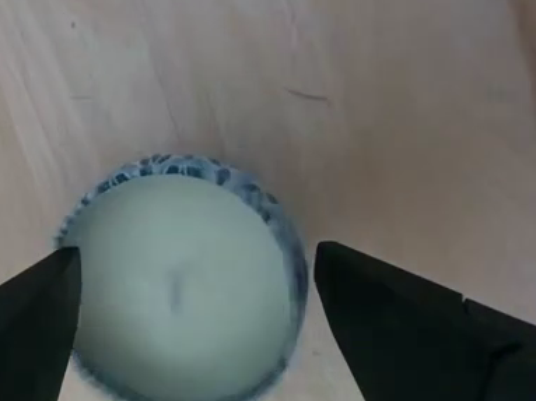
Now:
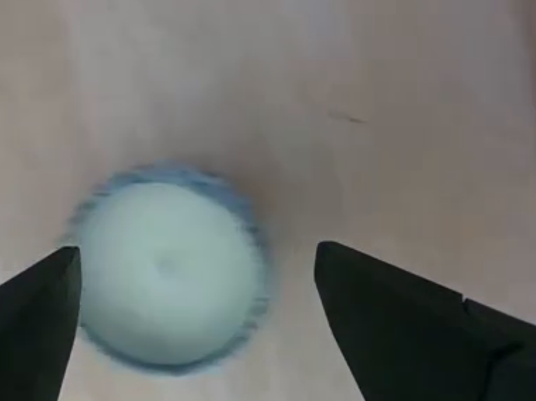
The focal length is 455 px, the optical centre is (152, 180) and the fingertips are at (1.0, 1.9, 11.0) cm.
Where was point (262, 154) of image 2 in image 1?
[224, 145]
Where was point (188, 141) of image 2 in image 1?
[135, 140]
